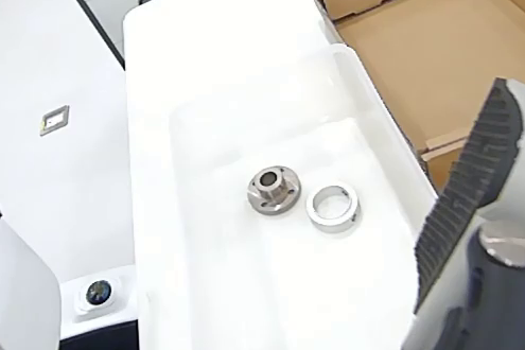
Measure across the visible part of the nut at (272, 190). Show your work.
True size ≈ 5.5 cm
Endpoints: (248, 199), (299, 182)
Apparent size = √((299 - 248)² + (199 - 182)²) = 54 px
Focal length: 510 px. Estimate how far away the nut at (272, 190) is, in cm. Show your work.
Depth = focal length × true size / apparent size = 510 × 5.5 / 54 = 51.9 cm
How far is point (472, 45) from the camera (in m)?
0.569
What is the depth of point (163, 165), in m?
0.615
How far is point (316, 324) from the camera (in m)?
0.423
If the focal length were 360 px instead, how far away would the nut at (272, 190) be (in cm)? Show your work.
Depth = focal length × true size / apparent size = 360 × 5.5 / 54 = 36.7 cm
